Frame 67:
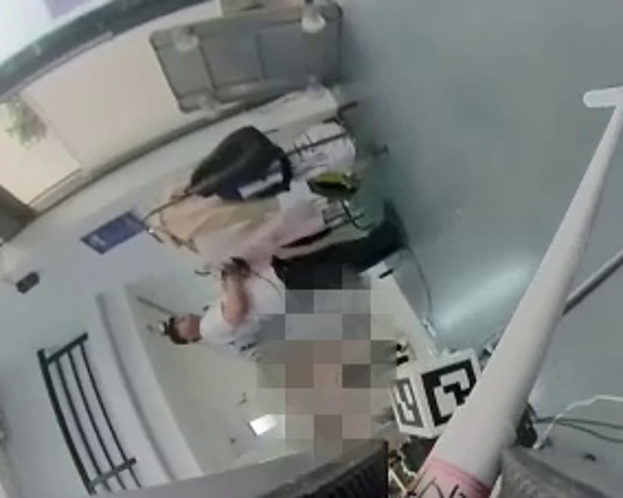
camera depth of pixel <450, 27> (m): 1.1
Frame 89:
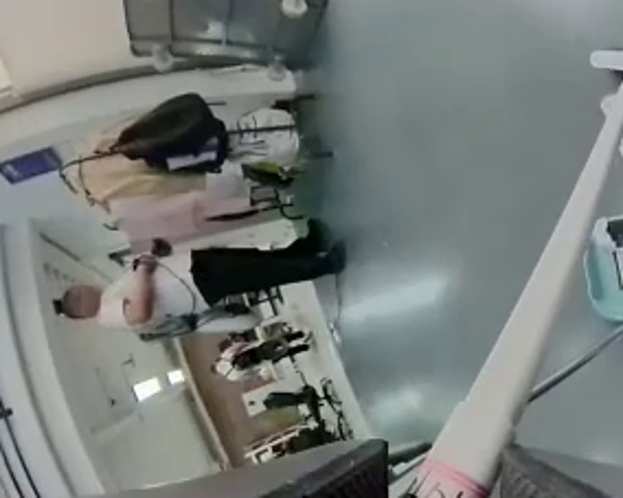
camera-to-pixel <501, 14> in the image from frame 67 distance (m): 0.9
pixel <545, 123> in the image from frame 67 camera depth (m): 0.9
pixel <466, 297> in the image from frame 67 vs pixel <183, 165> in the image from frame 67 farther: pixel <183, 165> in the image from frame 67
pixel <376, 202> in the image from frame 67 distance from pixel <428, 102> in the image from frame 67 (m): 1.4
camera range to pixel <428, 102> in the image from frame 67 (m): 1.5
